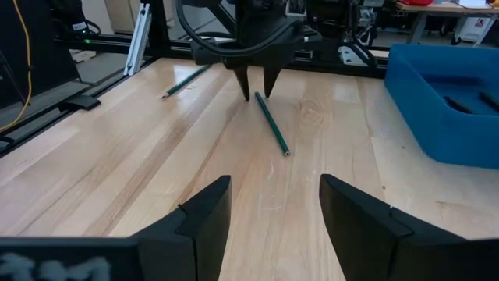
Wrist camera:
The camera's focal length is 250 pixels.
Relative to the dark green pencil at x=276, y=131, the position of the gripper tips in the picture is lower.
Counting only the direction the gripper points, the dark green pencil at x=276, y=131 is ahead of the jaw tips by 22 cm.
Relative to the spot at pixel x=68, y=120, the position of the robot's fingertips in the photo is lower.
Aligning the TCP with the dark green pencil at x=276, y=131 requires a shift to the right.
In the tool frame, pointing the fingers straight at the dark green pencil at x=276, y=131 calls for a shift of 2 cm right and 5 cm down.
